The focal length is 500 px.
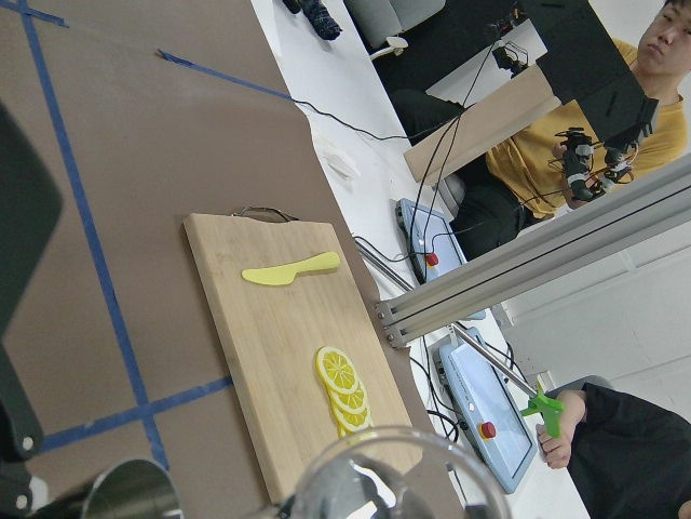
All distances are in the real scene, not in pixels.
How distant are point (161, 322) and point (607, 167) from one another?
1.088 meters

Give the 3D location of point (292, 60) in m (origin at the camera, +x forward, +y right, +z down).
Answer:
(1.106, -0.121, -0.438)

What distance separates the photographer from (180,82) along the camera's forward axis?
613 millimetres

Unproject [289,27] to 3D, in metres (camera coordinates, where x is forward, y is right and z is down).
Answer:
(1.177, -0.134, -0.542)

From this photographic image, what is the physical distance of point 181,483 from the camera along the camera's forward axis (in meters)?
0.392

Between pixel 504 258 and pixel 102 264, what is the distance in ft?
1.425

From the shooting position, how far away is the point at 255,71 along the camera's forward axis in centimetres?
75.9

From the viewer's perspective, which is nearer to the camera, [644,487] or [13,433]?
[13,433]

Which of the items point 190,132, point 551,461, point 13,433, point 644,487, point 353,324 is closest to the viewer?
point 13,433

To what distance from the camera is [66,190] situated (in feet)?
1.406

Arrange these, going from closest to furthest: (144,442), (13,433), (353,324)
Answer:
(13,433)
(144,442)
(353,324)

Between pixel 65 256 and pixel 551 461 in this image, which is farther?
pixel 551 461

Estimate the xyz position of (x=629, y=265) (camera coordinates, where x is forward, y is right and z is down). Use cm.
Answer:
(220.0, 124.9, 3.4)

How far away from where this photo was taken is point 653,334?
7.123 feet

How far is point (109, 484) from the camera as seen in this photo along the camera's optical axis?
163mm

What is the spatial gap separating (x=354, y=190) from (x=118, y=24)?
22.46 inches

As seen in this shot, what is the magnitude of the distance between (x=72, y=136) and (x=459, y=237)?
116.5 cm

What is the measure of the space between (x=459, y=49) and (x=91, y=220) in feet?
7.626

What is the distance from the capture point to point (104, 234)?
0.439m

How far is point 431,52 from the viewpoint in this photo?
97.20 inches

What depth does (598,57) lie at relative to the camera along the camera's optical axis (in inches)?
42.76

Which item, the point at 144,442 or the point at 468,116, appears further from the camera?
the point at 468,116

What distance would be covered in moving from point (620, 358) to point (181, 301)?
229.4cm
